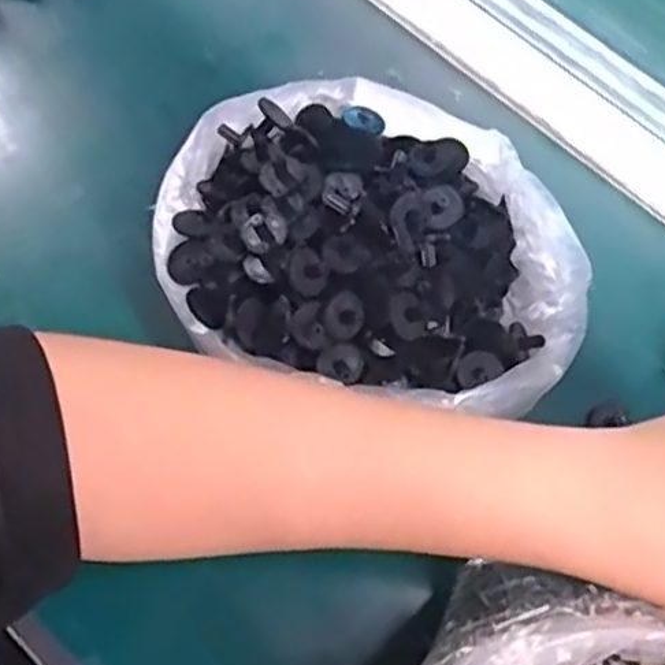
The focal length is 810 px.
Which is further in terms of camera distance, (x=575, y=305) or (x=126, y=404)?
(x=575, y=305)

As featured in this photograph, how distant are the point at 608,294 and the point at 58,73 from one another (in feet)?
1.038

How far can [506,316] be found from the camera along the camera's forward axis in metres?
0.364

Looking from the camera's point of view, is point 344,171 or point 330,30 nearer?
point 344,171

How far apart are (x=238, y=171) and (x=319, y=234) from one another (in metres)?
0.050

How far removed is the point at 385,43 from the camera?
0.453 meters

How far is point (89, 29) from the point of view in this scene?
45.4 centimetres

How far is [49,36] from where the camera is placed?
452 mm

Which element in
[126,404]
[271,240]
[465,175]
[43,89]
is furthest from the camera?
[43,89]

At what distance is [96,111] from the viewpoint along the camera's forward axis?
17.36 inches

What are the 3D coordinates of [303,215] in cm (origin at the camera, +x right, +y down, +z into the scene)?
(-1.3, -5.1, 34.9)

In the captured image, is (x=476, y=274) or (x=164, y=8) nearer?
(x=476, y=274)

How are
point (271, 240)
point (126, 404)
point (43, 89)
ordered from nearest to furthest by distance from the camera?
point (126, 404) → point (271, 240) → point (43, 89)

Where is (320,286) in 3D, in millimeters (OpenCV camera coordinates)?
(-5, -19, 337)

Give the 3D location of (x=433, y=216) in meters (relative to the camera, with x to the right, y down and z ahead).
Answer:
(0.044, -0.051, 0.353)

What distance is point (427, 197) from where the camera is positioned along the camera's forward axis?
14.02 inches

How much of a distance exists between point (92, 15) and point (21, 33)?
40 mm

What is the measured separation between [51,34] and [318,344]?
25.4cm

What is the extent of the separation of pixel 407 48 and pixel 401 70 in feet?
0.066

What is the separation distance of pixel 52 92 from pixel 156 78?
0.187 feet

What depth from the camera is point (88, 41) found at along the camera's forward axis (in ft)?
1.482

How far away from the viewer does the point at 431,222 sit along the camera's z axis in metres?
0.352

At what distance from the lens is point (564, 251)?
378 millimetres
